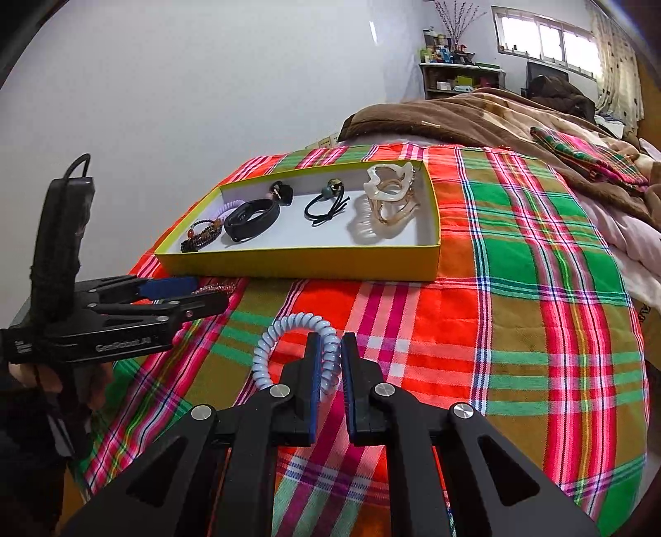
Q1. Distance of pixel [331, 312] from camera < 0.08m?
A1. No.

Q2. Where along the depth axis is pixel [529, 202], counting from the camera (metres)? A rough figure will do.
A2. From the lens, pixel [529, 202] is about 0.21m away.

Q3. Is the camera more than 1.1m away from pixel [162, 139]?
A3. No.

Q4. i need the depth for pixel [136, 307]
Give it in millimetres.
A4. In camera coordinates, pixel [136, 307] has a depth of 123mm.

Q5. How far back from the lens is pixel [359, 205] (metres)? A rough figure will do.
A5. The range from the camera to pixel [359, 205] is 0.25m.

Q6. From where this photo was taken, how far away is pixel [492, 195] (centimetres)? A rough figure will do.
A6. Pixel [492, 195] lies at roughly 22cm from the camera.

